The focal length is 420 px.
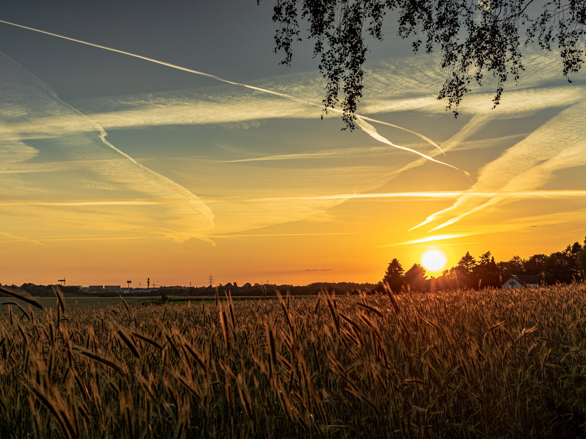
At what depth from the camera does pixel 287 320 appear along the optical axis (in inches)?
133

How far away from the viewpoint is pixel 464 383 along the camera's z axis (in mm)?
4132

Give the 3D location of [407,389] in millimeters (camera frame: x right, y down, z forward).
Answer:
(1091, 1626, 4022)

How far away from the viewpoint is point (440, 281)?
76.2ft

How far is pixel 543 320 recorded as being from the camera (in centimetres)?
647

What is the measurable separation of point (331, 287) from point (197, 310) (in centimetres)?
725

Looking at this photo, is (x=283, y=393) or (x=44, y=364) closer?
(x=283, y=393)

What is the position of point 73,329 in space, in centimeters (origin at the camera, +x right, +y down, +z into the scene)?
(-263, 132, 509)

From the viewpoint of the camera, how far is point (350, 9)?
34.4ft

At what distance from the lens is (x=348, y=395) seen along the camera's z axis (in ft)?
12.1

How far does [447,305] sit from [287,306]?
5.04 metres

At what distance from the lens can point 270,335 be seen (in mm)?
2685

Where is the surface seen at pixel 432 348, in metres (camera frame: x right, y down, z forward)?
(1.49, 1.39, 4.50)

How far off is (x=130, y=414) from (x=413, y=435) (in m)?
2.03

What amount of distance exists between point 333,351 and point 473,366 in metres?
1.60

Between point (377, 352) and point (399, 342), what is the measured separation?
1.06 m

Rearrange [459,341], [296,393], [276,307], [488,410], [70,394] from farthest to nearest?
[276,307] > [459,341] > [488,410] > [296,393] > [70,394]

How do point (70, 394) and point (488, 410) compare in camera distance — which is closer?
point (70, 394)

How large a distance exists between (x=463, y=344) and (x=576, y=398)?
1214mm

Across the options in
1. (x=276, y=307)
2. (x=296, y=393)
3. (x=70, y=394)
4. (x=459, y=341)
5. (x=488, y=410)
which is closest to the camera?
(x=70, y=394)

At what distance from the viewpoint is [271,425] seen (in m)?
3.11

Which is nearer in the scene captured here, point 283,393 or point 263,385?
point 283,393

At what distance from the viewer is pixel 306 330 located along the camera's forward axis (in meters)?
5.06
